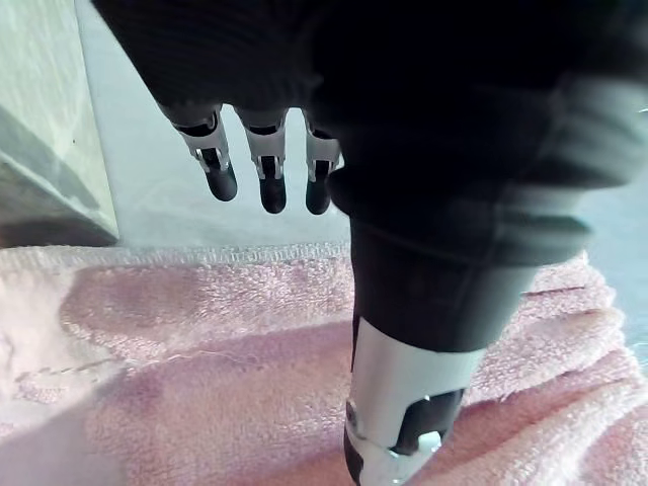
<question>Please report the distance between the lens and the spot at pixel (x=425, y=386). Measure in inches.</question>
<answer>2.6</answer>
<question>Is the spot at pixel (x=16, y=213) more remote from the camera than the spot at pixel (x=356, y=370)? True or false?</question>
<answer>true</answer>
<question>For this image, determine the depth of the spot at pixel (x=437, y=413). Measure in inches.</question>
<answer>2.7</answer>
